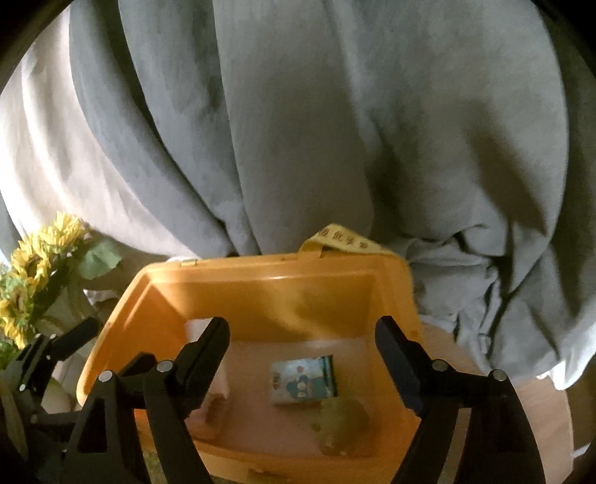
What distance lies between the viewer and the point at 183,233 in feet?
0.883

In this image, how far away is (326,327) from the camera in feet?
0.860

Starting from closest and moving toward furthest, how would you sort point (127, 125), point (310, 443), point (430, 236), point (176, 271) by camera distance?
point (127, 125), point (310, 443), point (176, 271), point (430, 236)

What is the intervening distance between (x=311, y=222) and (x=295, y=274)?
54 mm

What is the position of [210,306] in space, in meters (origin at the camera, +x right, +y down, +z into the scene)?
(-0.108, 0.061, 0.254)

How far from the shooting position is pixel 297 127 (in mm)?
159

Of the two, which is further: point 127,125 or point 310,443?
point 310,443

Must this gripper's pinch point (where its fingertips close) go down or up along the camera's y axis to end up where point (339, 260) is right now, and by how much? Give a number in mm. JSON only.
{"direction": "up", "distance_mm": 32}

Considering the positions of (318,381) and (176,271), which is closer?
(318,381)

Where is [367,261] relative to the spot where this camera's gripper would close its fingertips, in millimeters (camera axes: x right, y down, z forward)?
(59, -31, 74)

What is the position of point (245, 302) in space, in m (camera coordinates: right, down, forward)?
(-0.061, 0.051, 0.243)

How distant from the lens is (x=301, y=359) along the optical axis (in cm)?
23.6

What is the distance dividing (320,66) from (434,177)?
0.481 ft

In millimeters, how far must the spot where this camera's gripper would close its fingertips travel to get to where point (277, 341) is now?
178

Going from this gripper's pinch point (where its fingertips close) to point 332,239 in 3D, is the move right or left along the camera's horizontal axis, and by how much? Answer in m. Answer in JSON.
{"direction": "right", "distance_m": 0.025}

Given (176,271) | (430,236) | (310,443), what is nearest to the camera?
(310,443)

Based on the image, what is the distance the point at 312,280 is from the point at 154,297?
192 millimetres

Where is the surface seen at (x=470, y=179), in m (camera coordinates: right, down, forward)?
(0.166, -0.076, 0.172)

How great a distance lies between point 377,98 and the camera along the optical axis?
0.180m

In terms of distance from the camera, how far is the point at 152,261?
1.205 feet

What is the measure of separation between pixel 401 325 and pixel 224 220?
22.3cm

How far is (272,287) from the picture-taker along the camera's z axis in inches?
8.90

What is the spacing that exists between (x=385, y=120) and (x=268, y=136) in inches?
4.90

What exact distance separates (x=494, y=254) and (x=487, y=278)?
34 millimetres

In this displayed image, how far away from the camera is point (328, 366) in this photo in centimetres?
22.5

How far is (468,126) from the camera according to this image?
12.0cm

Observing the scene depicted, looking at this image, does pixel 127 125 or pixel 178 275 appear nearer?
pixel 127 125
